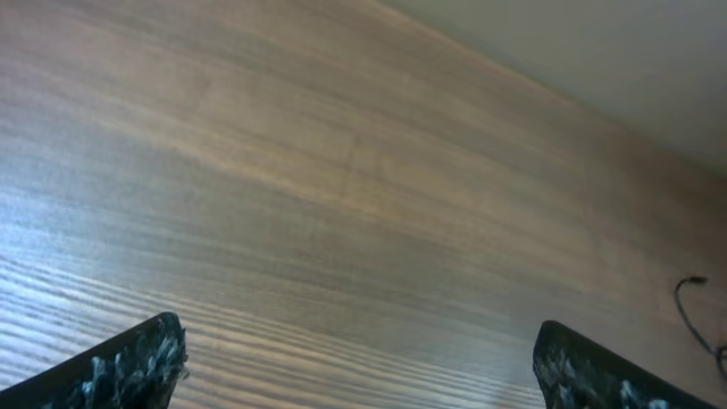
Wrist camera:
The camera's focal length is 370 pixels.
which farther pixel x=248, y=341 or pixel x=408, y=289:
pixel x=408, y=289
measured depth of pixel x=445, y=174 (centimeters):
45
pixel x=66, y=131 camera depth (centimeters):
30
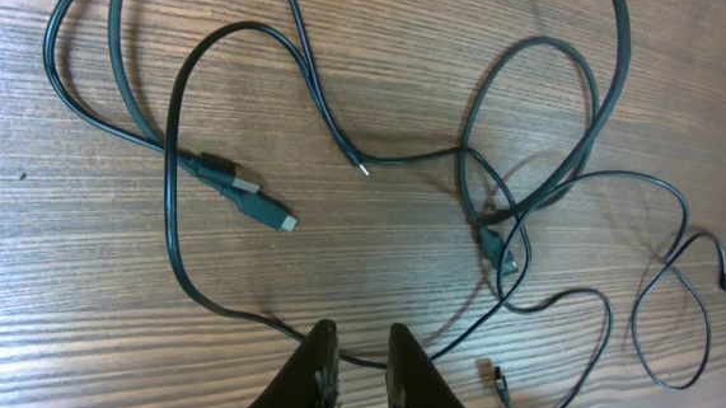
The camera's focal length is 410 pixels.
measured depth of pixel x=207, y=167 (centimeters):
19
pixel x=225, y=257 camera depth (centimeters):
21
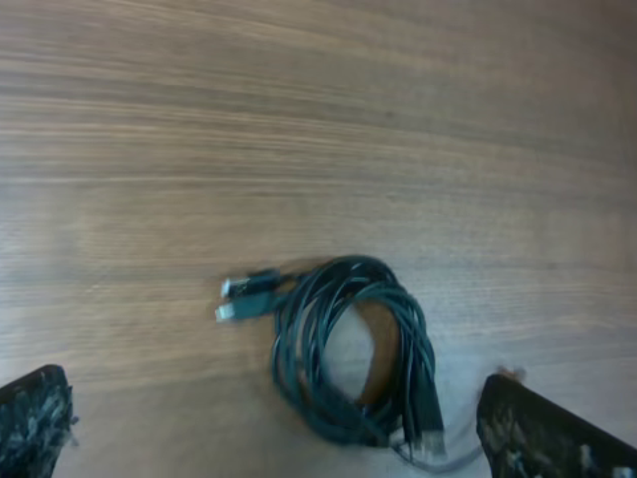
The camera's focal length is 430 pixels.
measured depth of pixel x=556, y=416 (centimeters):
8
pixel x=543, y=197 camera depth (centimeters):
37
